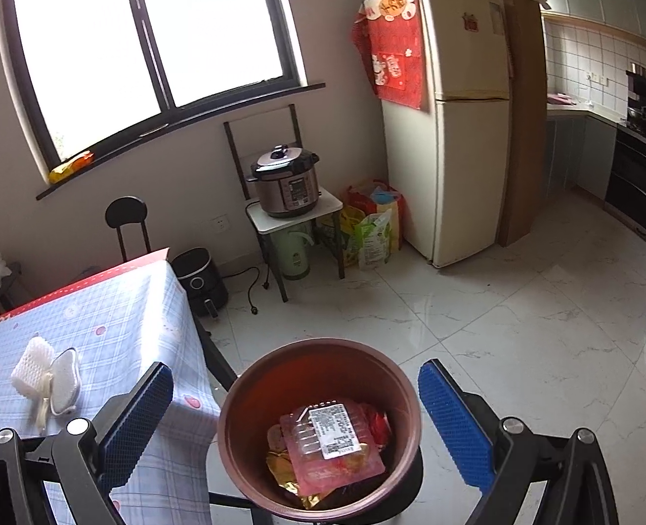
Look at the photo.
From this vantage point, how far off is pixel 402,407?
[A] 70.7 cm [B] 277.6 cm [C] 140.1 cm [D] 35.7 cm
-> D
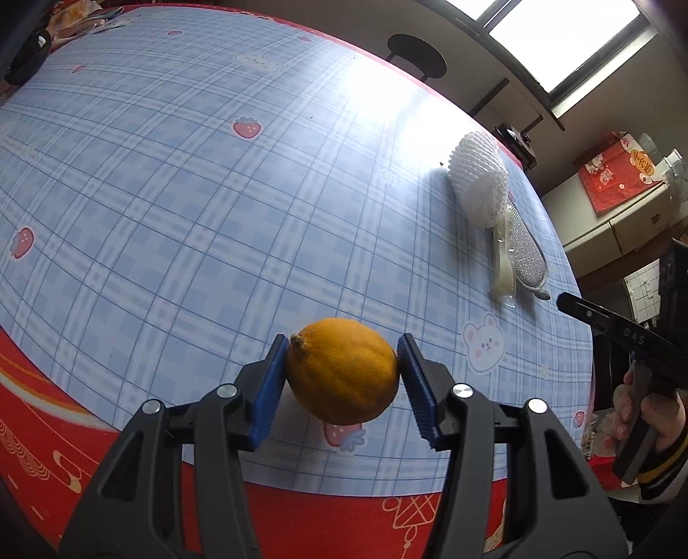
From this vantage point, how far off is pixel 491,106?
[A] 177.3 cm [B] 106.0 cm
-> B
